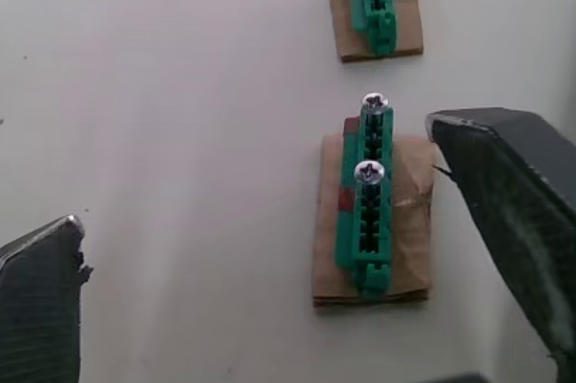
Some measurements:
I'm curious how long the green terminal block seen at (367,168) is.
4.8 centimeters.
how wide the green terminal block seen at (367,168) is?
1.1 centimeters.
